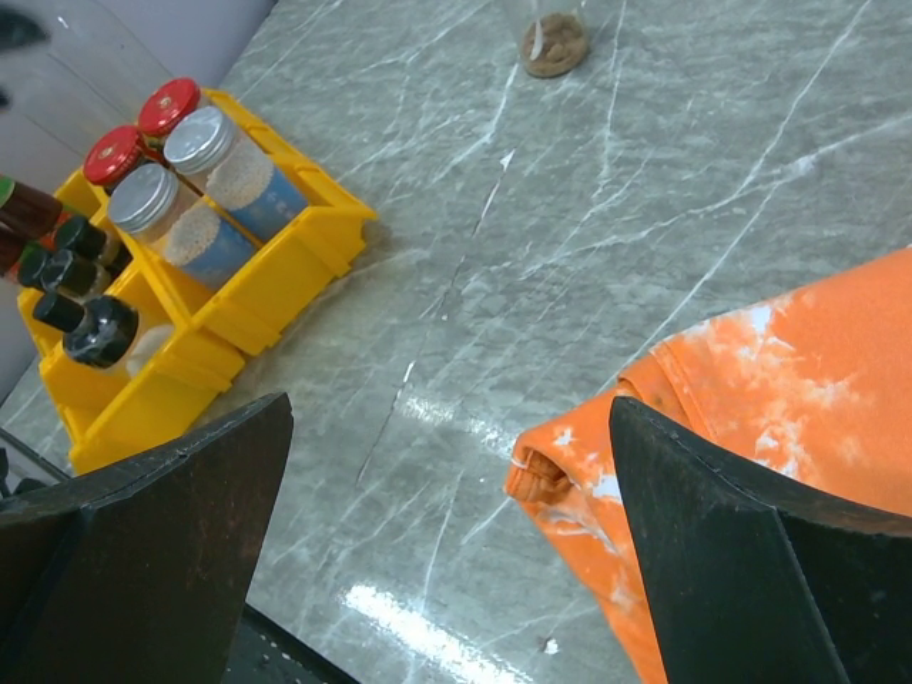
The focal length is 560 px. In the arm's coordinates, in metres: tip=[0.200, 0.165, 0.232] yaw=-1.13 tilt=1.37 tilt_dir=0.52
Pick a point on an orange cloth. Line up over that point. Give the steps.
Orange cloth: pixel (795, 381)
Spot straight below the gripper: (592, 517)
Error right in the image ~ 0.113 m
Error up in the image ~ 0.065 m
Image right, in the arm's axes = (cos(yaw), sin(yaw)) = (cos(-1.13), sin(-1.13)) = (0.427, -0.904)
Image up, in the arm's axes = (-sin(yaw), cos(yaw)) = (0.904, 0.427)
Move = error right * image right + error up * image up = 0.113 * (0.427, -0.904) + 0.065 * (0.904, 0.427) = (0.107, -0.074) m
New position = tip + move = (0.200, 0.165) + (0.107, -0.074) = (0.307, 0.091) m
Distance to move = sqrt(0.107**2 + (-0.074)**2) = 0.130 m
Lined up before moving (within 0.02 m)? 0.130 >= 0.02, so no
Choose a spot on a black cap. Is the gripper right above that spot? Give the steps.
Black cap: pixel (59, 312)
Spot straight below the gripper: (592, 517)
Error right in the image ~ -0.358 m
Error up in the image ~ 0.152 m
Image right, in the arm's axes = (cos(yaw), sin(yaw)) = (cos(-1.13), sin(-1.13)) = (0.427, -0.904)
Image up, in the arm's axes = (-sin(yaw), cos(yaw)) = (0.904, 0.427)
Move = error right * image right + error up * image up = -0.358 * (0.427, -0.904) + 0.152 * (0.904, 0.427) = (-0.015, 0.389) m
New position = tip + move = (0.200, 0.165) + (-0.015, 0.389) = (0.185, 0.554) m
Distance to move = sqrt((-0.015)**2 + 0.389**2) = 0.389 m
Lined up (within 0.02 m)? 0.389 >= 0.02, so no
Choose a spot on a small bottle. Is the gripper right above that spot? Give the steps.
Small bottle: pixel (207, 148)
Spot straight below the gripper: (592, 517)
Error right in the image ~ -0.242 m
Error up in the image ~ 0.268 m
Image right, in the arm's axes = (cos(yaw), sin(yaw)) = (cos(-1.13), sin(-1.13)) = (0.427, -0.904)
Image up, in the arm's axes = (-sin(yaw), cos(yaw)) = (0.904, 0.427)
Move = error right * image right + error up * image up = -0.242 * (0.427, -0.904) + 0.268 * (0.904, 0.427) = (0.139, 0.333) m
New position = tip + move = (0.200, 0.165) + (0.139, 0.333) = (0.339, 0.498) m
Distance to move = sqrt(0.139**2 + 0.333**2) = 0.361 m
Lined up (within 0.02 m)? 0.361 >= 0.02, so no
